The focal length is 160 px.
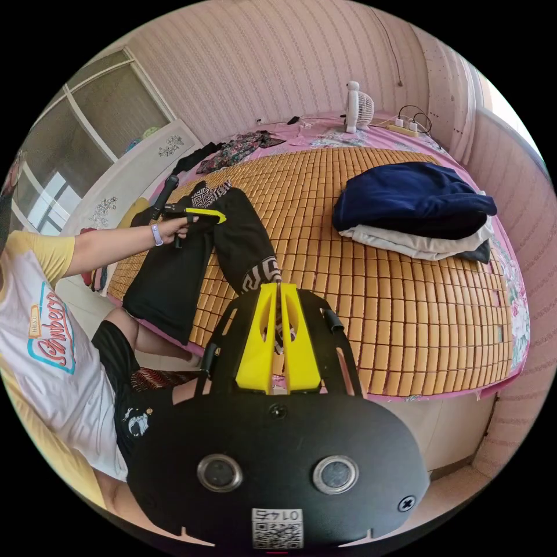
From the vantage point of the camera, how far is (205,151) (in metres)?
1.052

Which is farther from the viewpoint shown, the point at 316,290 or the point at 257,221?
the point at 257,221

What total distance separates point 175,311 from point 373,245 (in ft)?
1.519

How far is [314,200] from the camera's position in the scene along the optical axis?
0.386m

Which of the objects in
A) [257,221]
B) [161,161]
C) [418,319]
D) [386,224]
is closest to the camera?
[418,319]

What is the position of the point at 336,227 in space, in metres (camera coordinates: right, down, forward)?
(0.102, -0.101, 0.270)

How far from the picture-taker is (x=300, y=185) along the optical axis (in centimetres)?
43.4

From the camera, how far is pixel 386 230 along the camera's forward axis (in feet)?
0.829

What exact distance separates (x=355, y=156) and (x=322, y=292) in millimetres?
532

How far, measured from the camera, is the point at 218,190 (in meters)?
0.562

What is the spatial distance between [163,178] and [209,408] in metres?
1.824

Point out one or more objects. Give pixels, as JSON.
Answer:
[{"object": "patterned cuff", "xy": [261, 270]}]

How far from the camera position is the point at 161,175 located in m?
1.078

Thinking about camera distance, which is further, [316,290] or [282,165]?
[282,165]

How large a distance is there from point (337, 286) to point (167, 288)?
1.425 feet

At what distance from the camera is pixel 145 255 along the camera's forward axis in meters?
0.560

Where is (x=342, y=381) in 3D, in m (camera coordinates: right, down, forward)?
(0.025, 0.039, 0.056)

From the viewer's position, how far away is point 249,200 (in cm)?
46.1
